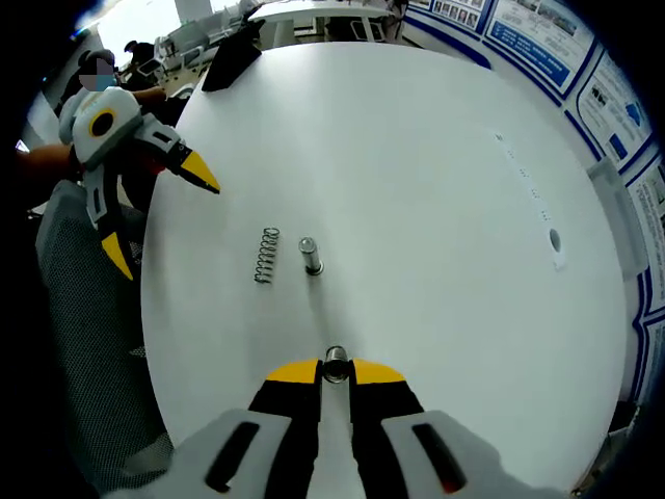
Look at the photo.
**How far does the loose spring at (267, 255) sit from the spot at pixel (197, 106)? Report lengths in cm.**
38

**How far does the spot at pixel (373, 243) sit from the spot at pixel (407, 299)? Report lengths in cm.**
6

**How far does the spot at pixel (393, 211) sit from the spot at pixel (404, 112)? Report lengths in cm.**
19

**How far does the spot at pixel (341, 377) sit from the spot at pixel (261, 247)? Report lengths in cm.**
14

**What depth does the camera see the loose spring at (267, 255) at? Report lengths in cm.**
20

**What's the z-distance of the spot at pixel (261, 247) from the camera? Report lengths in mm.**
200

